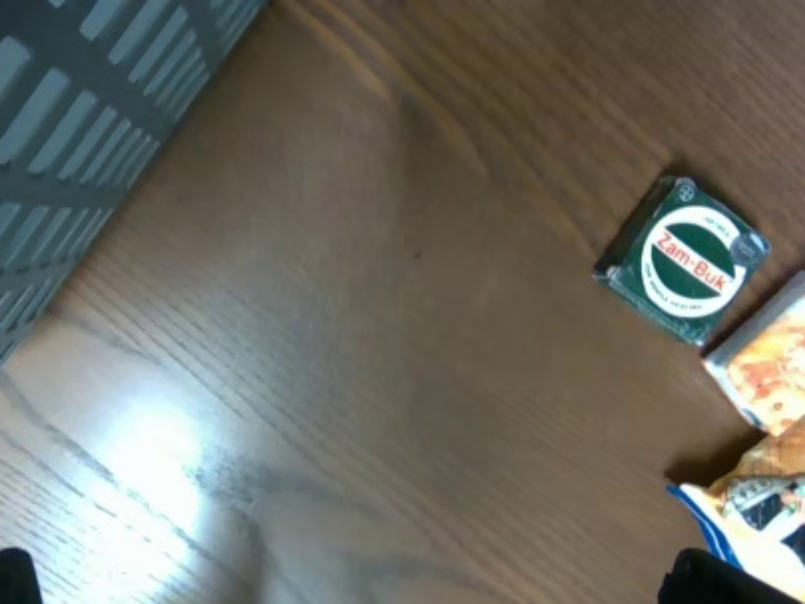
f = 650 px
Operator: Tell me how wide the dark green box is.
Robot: 2.6 inches
